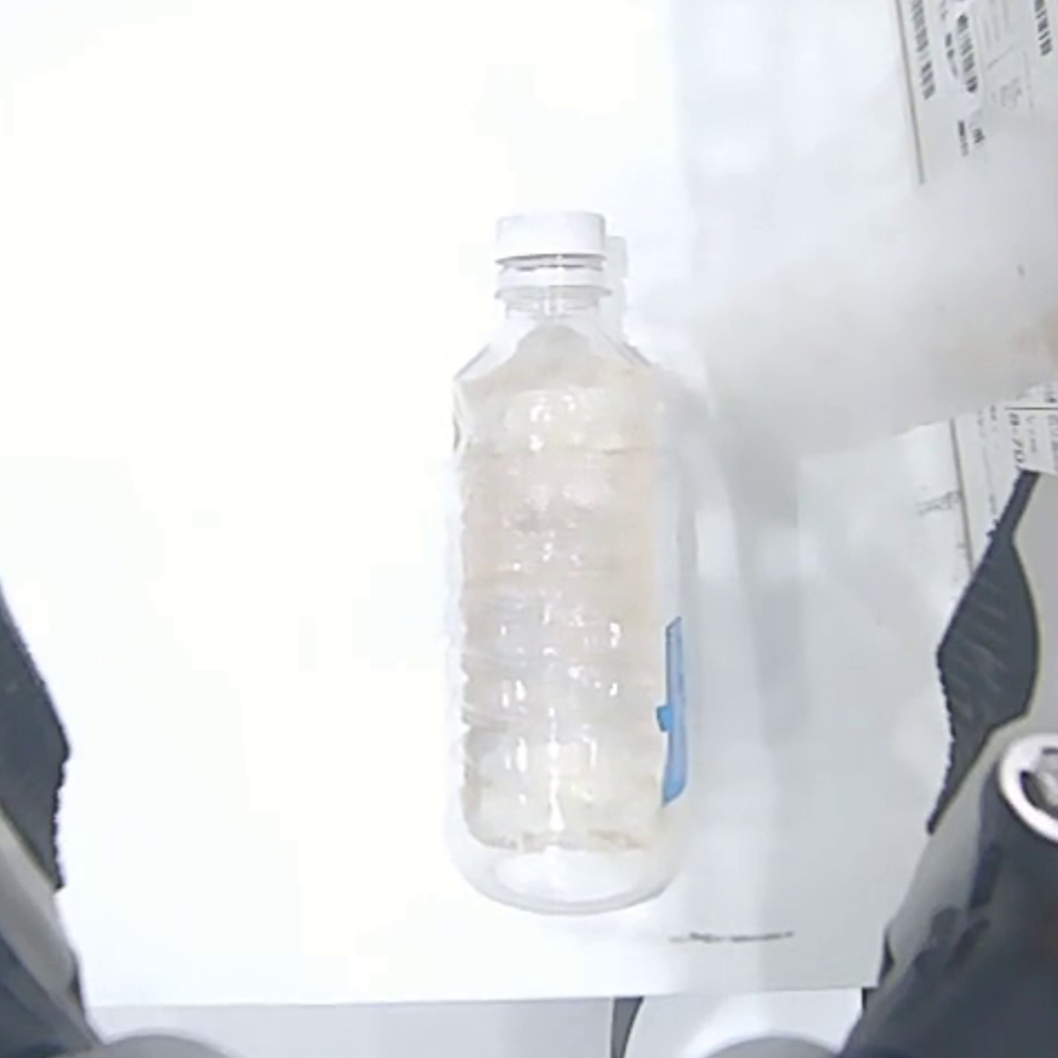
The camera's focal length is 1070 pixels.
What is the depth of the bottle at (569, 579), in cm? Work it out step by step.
Actual size ≈ 18.3 cm
Endpoints: (568, 912), (572, 212)
Apparent size = √((572 - 568)² + (912 - 212)²) = 700 px
Depth = focal length · actual size / apparent size = 1070 · 18.3 / 700 = 28.0 cm
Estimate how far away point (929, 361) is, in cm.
29.8
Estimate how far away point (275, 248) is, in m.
0.327
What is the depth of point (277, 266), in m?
0.327
